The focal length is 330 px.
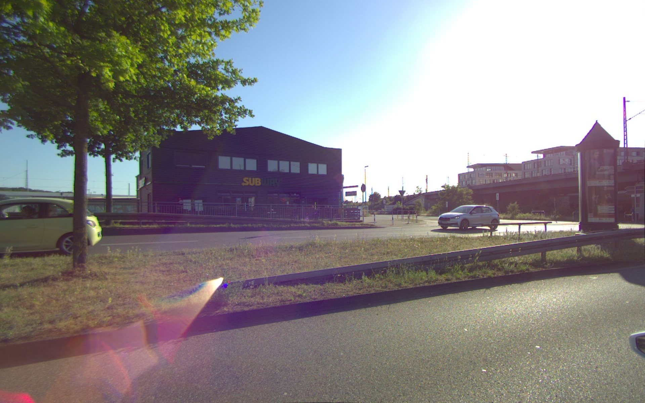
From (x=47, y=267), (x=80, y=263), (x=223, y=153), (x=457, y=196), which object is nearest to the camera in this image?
(x=80, y=263)

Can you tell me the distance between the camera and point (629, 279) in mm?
6725

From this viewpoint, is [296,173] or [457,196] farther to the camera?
[457,196]

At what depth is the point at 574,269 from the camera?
764 centimetres

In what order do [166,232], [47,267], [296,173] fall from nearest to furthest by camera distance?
[47,267] → [166,232] → [296,173]

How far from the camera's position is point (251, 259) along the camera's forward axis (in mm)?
7554

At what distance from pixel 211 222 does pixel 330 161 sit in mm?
19583

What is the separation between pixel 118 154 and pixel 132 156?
75 cm

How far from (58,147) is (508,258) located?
16556mm

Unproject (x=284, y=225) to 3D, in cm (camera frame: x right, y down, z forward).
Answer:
(-217, 110, 1764)

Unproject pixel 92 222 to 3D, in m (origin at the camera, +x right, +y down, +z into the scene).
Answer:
(-6.16, 0.47, 8.77)

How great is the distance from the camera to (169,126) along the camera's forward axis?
656 centimetres

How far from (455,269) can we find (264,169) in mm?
25293

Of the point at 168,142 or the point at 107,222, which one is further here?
the point at 168,142

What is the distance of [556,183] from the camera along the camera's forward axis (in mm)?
56742

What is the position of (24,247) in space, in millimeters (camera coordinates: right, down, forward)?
(-7385, 1024, 8120)

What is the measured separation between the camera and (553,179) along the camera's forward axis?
5795 centimetres

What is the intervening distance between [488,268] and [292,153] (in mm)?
26666

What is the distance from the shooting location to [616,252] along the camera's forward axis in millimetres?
9473

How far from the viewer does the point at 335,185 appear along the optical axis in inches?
1374

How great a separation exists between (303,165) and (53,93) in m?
26.0

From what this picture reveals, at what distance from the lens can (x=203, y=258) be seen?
752 centimetres

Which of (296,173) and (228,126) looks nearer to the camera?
(228,126)
